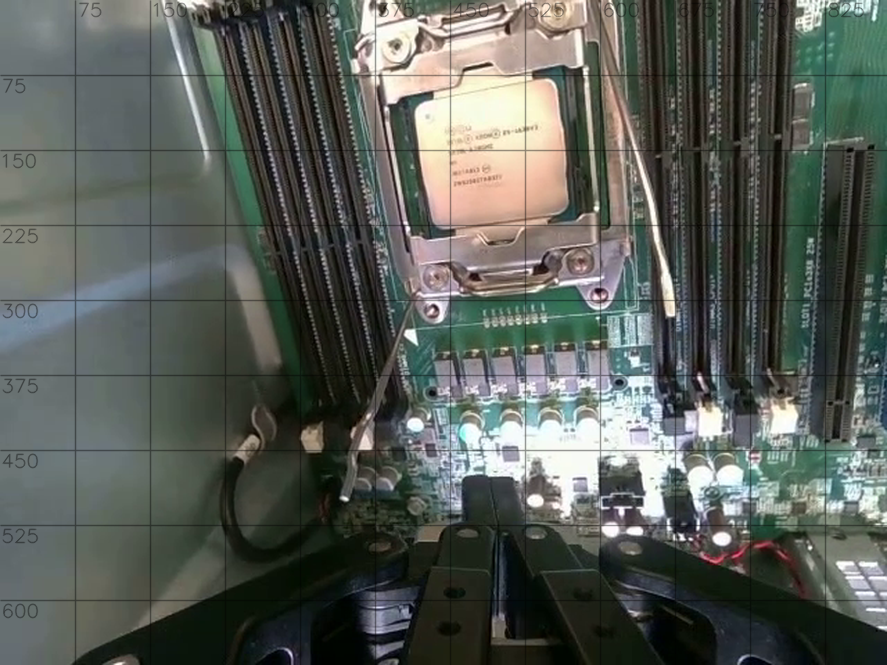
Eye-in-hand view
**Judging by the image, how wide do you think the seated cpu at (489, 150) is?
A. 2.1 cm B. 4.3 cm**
B.

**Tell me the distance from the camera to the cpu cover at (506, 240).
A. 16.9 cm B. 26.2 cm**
A.

